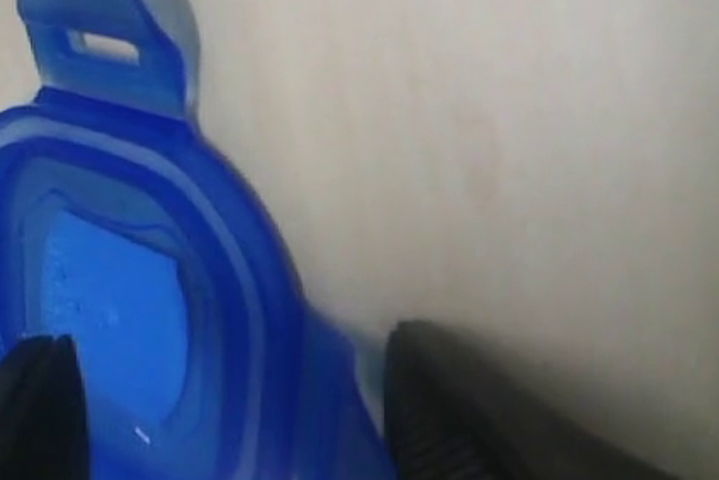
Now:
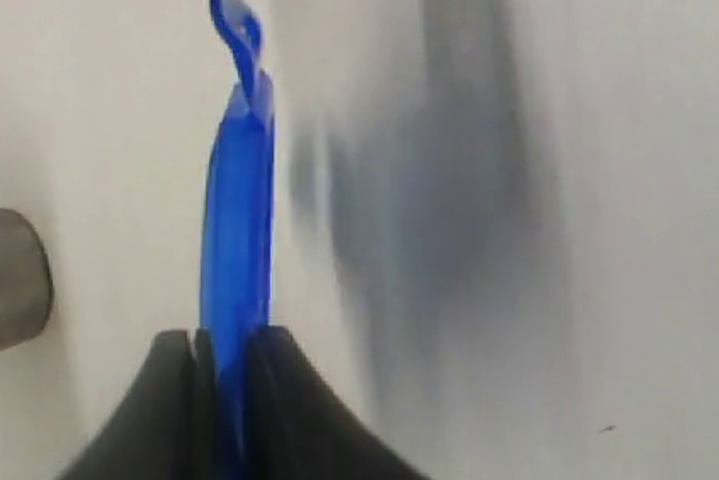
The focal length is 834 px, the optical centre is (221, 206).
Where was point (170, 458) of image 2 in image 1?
on the gripper
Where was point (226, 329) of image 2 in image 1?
on the gripper
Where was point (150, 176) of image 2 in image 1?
out of view
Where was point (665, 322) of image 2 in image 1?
hidden
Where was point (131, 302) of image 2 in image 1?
out of view
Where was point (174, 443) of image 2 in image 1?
on the gripper
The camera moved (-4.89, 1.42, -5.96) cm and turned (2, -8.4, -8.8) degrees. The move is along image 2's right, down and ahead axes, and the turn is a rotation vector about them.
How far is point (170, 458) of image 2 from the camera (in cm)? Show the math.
Match in image 1: it moves with the camera, so can't triangulate
Depth by eye ≈ 8.1 cm
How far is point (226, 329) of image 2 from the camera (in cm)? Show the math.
Match in image 1: it moves with the camera, so can't triangulate
Depth by eye ≈ 11.4 cm
